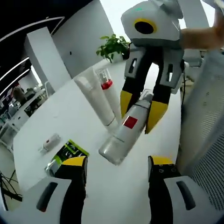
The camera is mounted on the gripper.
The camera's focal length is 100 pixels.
Of the table at (68, 112) and the red-labelled tube at (124, 133), which has the smaller depth? Answer in a sentence. Answer: For the table at (68, 112) versus the red-labelled tube at (124, 133), closer to the camera is the red-labelled tube.
Of point (179, 58) and point (47, 70), which has the smaller depth? Answer in a sentence. Answer: For point (179, 58) versus point (47, 70), closer to the camera is point (179, 58).
Of point (45, 159) and point (61, 95), which has the smaller depth? Answer in a sentence. Answer: For point (45, 159) versus point (61, 95), closer to the camera is point (45, 159).
